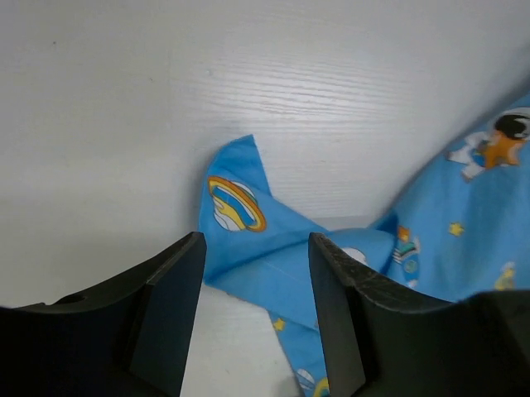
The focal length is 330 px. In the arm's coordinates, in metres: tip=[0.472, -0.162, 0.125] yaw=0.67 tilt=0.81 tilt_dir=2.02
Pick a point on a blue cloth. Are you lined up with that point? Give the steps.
Blue cloth: pixel (451, 240)
Spot straight below the gripper: (231, 212)
Offset right in the image ≈ 0.191 m
Offset up in the image ≈ -0.031 m
Image right, in the arm's axes = (cos(yaw), sin(yaw)) = (cos(0.67), sin(0.67)) = (0.784, 0.621)
Image up, in the arm's axes = (-sin(yaw), cos(yaw)) = (-0.621, 0.784)
Move = offset right · image right + offset up · image up = 0.191 · (0.784, 0.621) + (-0.031) · (-0.621, 0.784) = (0.169, 0.094) m
Goal = tip + move = (0.472, -0.162) + (0.169, 0.094) = (0.641, -0.068) m
Distance to move = √(0.169² + 0.094²) = 0.193 m
Lined up (within 0.02 m)? 0.193 ≥ 0.02, so no
